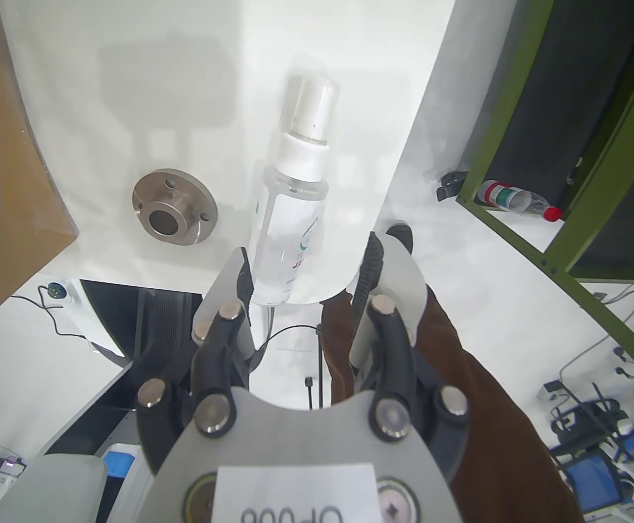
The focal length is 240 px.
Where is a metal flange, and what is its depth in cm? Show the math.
Location: (174, 207)
Opposite edges: (156, 170), (193, 244)
Size in pixels = √((193 - 156)² + (244 - 170)²) = 83 px
True size ≈ 5.4 cm
Distance from the camera = focal length × true size / size in pixels = 240 × 5.4 / 83 = 15.6 cm
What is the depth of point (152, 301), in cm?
68.2
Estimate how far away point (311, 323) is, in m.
1.17
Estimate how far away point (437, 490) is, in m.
0.04
